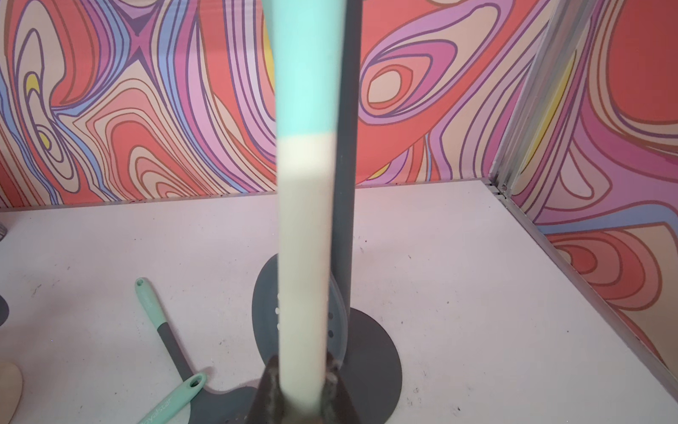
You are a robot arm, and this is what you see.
Q1. Please report the distance between the lens and the surface at (516, 371).
A1. Roughly 36.3 cm

Q2. Give the 3D distance separating the surface at (321, 270) and the surface at (393, 255).
A2. Roughly 41.9 cm

Q3. Less than 48 cm from the camera: is that where the surface at (535, 408) is? Answer yes or no.
A3. Yes

Q4. Depth reading at the surface at (569, 282)?
A4. Roughly 46.4 cm

Q5. Determine whether the surface at (321, 270) is located at a distance greater than 5 cm from the camera. Answer yes or no.
A5. Yes

Q6. How far does the camera sit from the surface at (393, 255)?
A6. Roughly 48.7 cm

